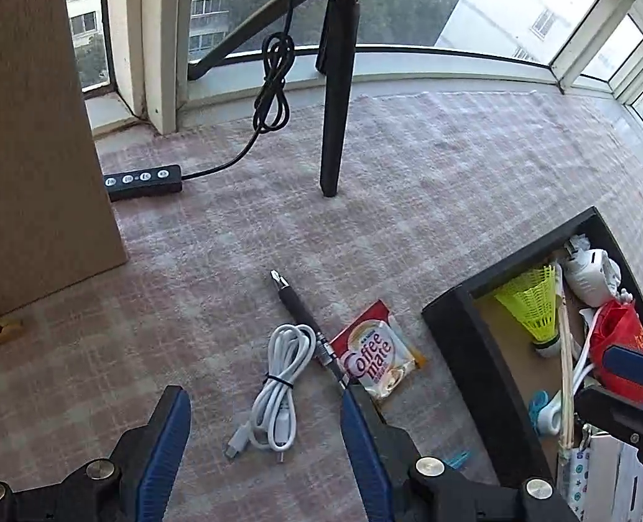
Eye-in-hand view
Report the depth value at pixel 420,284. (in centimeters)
~31 cm

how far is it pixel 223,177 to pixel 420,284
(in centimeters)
~18 cm

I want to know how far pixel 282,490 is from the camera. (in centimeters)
~20 cm

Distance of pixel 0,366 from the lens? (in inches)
~7 in

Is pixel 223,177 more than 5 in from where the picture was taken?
yes

